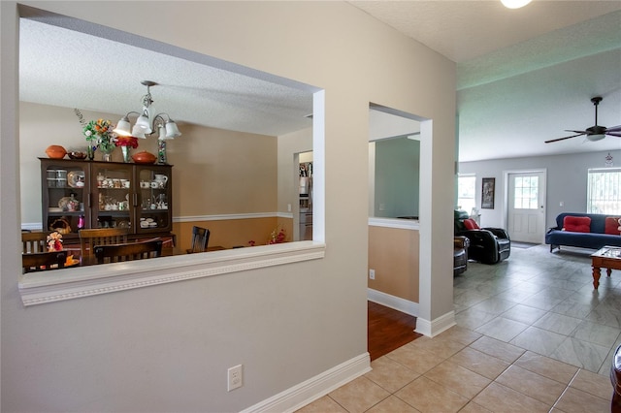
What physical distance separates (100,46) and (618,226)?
926cm

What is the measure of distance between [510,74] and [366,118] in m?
2.29

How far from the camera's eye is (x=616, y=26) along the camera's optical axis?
2.31 m

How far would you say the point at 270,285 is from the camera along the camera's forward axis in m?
1.70

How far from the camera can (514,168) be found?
8555mm

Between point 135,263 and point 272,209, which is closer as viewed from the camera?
point 135,263

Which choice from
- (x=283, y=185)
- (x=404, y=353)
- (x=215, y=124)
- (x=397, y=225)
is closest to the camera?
(x=404, y=353)

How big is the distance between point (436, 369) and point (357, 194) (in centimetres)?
145

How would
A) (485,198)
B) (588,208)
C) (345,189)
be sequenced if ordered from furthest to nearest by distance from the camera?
(485,198)
(588,208)
(345,189)

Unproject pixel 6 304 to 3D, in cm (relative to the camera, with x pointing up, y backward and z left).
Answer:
(-35, -104, 109)

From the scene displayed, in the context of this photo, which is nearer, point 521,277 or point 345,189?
point 345,189

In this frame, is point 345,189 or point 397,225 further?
point 397,225

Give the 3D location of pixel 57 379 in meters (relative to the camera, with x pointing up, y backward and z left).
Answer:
(-0.68, -1.14, 0.99)

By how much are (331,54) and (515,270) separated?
204 inches

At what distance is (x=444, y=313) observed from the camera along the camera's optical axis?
9.39 feet

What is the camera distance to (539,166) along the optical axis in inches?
321

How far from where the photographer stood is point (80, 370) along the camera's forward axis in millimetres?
1181

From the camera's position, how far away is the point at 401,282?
10.8 feet

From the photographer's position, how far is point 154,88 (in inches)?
118

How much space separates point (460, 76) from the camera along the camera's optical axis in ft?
10.9

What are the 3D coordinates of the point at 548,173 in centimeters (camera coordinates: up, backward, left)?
(92, -795, -653)

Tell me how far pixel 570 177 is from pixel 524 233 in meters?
1.83

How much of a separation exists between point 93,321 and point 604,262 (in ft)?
18.3
